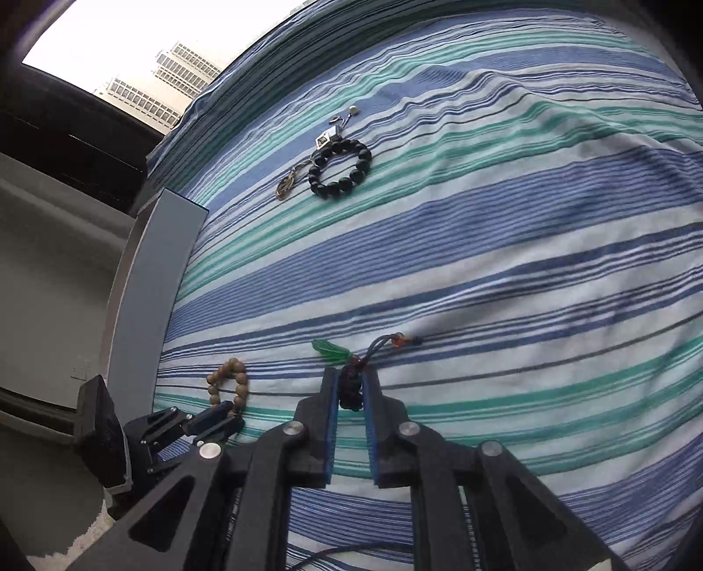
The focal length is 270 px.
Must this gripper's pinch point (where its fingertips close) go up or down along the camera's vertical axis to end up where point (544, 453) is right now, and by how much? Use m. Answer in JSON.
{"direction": "down", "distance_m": 0.044}

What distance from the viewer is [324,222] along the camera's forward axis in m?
0.235

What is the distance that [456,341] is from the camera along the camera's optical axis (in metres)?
0.146

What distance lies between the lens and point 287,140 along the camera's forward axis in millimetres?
335

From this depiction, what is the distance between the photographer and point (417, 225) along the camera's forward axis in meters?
0.181

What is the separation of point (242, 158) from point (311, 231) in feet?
1.002

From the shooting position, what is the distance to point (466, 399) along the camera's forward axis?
0.133 m

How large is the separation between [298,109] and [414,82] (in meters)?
0.214

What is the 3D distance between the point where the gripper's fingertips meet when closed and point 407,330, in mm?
53

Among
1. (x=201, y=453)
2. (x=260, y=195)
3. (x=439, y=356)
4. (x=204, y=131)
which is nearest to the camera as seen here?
(x=201, y=453)

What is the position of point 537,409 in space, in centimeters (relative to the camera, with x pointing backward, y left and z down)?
(-10.9, -10.0, 5.6)

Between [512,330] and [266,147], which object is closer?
[512,330]

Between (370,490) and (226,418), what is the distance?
0.150 m

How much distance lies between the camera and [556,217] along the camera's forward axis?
0.123 metres

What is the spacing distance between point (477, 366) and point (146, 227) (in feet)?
1.538

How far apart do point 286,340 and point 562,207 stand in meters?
0.229

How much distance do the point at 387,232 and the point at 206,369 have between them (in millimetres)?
255

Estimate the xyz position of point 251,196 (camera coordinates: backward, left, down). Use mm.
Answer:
(-336, 133, -147)

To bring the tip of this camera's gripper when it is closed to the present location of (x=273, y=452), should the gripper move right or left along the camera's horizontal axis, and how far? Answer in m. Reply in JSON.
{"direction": "left", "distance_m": 0.023}

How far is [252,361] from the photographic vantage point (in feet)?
0.782

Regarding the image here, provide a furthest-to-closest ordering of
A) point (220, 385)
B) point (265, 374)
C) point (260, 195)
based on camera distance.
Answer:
1. point (260, 195)
2. point (220, 385)
3. point (265, 374)

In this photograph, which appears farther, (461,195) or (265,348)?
(265,348)

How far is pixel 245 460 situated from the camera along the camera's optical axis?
68 mm

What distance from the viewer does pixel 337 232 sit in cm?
22.2

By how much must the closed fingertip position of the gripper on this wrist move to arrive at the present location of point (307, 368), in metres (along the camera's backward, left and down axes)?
(-0.071, 0.031, 0.013)

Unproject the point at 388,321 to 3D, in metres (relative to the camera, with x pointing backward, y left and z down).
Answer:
(-0.173, -0.026, 0.012)

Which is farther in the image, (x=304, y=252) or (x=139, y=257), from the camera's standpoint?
(x=139, y=257)
